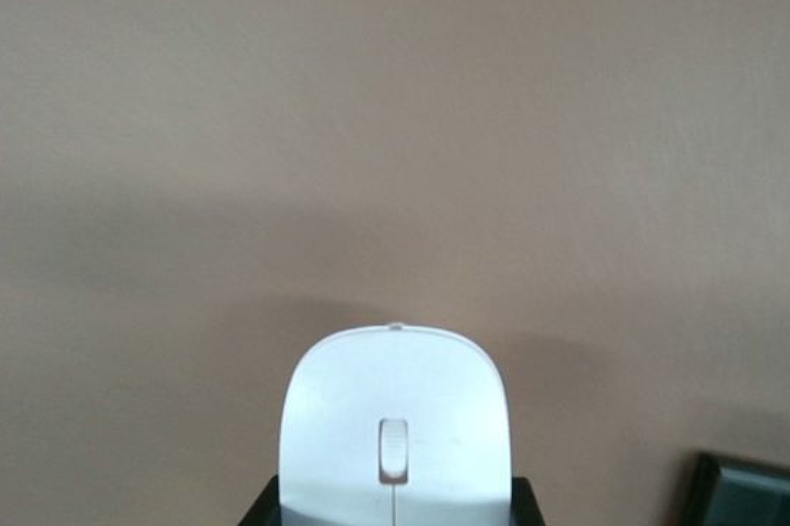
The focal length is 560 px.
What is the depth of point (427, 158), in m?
0.181
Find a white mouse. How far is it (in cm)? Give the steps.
Position in the image: (396, 426)
Edges: (280, 488), (509, 488)
Apparent size = 509 − 280 = 229 px
True size ≈ 5.6 cm
Distance from the camera = focal length × true size ÷ apparent size = 560 × 5.6 ÷ 229 = 13.7 cm
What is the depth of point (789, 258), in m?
0.178
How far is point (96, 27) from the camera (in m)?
0.180
